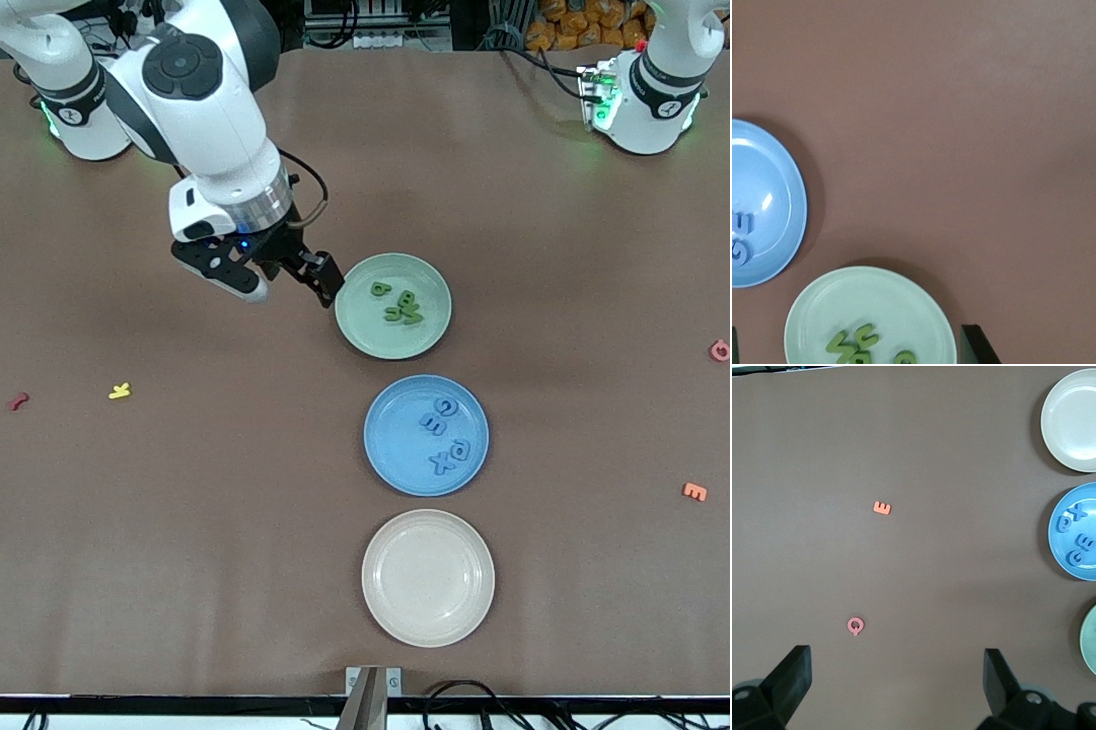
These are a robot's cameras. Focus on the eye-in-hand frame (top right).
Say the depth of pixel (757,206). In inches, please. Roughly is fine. 17
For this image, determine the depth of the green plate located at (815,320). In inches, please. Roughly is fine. 17
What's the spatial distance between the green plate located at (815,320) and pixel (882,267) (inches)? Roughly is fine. 4
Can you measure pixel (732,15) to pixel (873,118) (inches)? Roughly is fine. 8
